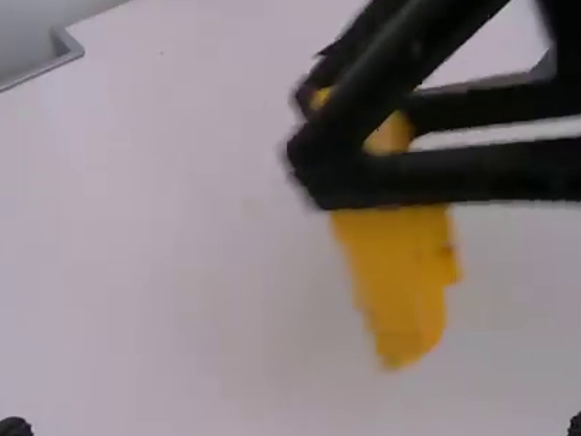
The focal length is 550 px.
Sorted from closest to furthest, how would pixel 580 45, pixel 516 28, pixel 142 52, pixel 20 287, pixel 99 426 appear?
pixel 580 45 < pixel 99 426 < pixel 20 287 < pixel 142 52 < pixel 516 28

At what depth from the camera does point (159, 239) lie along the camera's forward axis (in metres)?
0.267

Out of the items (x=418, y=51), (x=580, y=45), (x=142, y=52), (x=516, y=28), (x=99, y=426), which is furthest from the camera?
(x=516, y=28)

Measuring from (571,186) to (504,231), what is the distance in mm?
200

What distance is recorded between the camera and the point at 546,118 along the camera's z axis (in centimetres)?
13.4

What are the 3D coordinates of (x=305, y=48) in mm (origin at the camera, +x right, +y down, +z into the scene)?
(10, -108, 358)

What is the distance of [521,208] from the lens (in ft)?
0.958

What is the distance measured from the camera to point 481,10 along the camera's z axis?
8.4 centimetres

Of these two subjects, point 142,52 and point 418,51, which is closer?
point 418,51

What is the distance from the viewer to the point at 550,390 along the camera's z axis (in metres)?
0.234

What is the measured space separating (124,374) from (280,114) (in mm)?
169

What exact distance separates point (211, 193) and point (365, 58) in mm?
199

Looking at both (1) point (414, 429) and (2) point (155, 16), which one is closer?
(1) point (414, 429)

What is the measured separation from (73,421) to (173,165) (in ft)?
0.450

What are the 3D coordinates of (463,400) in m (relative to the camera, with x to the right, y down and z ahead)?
(0.074, 0.078, 0.229)

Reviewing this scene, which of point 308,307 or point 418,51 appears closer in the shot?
point 418,51

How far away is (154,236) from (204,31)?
0.529ft

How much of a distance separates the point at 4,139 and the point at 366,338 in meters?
0.218

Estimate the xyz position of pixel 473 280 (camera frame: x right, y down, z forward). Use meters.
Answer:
(0.089, 0.031, 0.264)

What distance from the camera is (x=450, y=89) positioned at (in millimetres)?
134

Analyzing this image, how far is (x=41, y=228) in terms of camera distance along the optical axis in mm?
267

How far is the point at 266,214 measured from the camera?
279 mm

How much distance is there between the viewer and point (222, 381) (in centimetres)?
22.8
